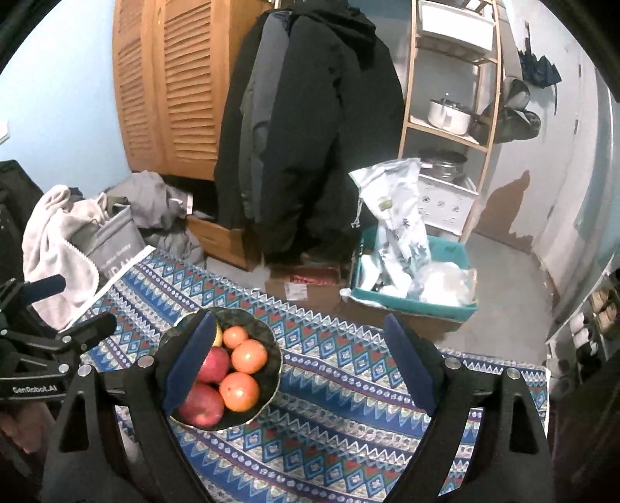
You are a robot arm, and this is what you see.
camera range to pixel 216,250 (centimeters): 104.2
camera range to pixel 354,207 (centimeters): 60.5
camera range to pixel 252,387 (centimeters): 31.9
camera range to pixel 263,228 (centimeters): 65.5
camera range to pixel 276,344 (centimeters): 37.4
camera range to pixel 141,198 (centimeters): 75.1
